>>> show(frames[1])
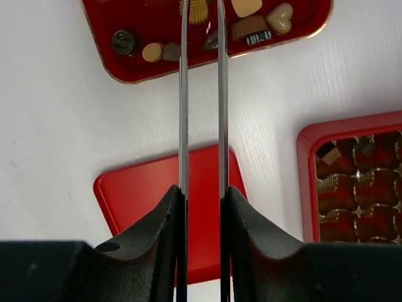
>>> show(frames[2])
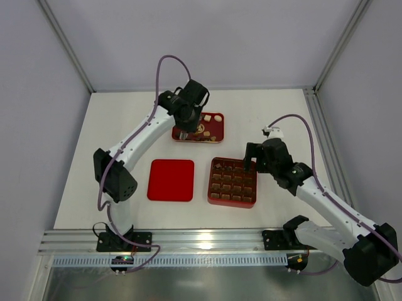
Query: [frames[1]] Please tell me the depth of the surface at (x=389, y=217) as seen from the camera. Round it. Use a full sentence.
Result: The surface at (x=389, y=217) has a depth from the camera of 31 centimeters.
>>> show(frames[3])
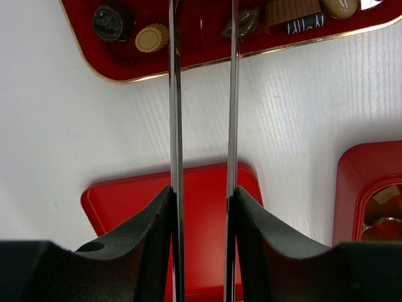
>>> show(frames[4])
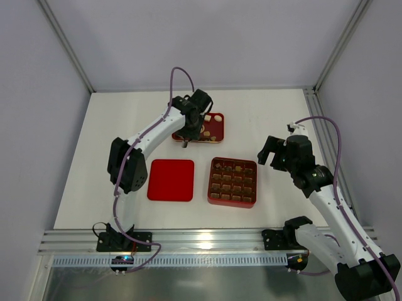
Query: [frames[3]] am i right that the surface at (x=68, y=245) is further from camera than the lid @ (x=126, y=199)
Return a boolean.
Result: True
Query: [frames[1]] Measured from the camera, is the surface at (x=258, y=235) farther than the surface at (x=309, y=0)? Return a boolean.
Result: False
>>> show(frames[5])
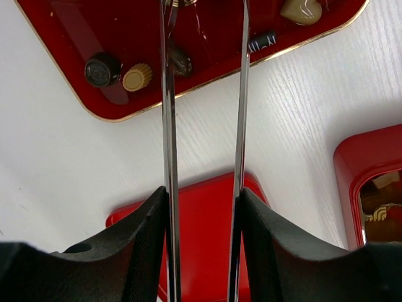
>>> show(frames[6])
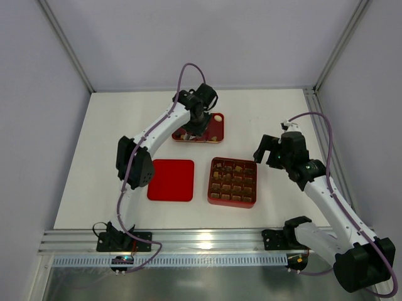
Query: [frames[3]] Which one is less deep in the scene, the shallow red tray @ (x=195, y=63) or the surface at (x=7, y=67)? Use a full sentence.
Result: Of the shallow red tray @ (x=195, y=63) and the surface at (x=7, y=67), the lower depth value goes to the shallow red tray @ (x=195, y=63).
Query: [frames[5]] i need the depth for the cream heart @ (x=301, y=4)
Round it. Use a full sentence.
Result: The camera's distance to the cream heart @ (x=301, y=4) comes out to 19 centimeters.
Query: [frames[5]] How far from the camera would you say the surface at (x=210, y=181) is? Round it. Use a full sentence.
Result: From the lens, the surface at (x=210, y=181) is about 28 centimeters away.
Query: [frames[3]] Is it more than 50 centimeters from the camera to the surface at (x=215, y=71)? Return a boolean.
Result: False
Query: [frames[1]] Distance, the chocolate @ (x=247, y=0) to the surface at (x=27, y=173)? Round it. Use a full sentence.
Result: The distance from the chocolate @ (x=247, y=0) to the surface at (x=27, y=173) is 34 centimeters.
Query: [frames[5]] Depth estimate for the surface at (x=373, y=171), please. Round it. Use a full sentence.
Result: From the lens, the surface at (x=373, y=171) is about 20 centimeters away.
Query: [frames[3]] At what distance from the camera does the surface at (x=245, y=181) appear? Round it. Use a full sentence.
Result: Seen from the camera, the surface at (x=245, y=181) lies at a depth of 26 centimeters.
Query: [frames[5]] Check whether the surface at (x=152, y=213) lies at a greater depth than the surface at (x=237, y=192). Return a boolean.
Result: False
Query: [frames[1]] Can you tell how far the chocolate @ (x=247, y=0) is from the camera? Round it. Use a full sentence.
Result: The picture puts the chocolate @ (x=247, y=0) at a depth of 28 centimeters.
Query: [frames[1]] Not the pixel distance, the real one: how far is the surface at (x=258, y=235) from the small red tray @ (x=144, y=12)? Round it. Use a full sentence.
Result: Taking depth into account, the surface at (x=258, y=235) and the small red tray @ (x=144, y=12) are 29 centimeters apart.
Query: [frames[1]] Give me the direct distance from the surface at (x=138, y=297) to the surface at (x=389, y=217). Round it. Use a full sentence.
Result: The surface at (x=389, y=217) lies at a distance from the surface at (x=138, y=297) of about 34 centimeters.
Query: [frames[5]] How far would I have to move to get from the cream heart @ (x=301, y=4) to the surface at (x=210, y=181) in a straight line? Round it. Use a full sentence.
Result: The cream heart @ (x=301, y=4) and the surface at (x=210, y=181) are 17 centimeters apart.
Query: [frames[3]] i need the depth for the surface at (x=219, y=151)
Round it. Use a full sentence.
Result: From the lens, the surface at (x=219, y=151) is about 26 centimeters away.
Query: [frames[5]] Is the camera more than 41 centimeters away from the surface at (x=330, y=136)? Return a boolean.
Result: False
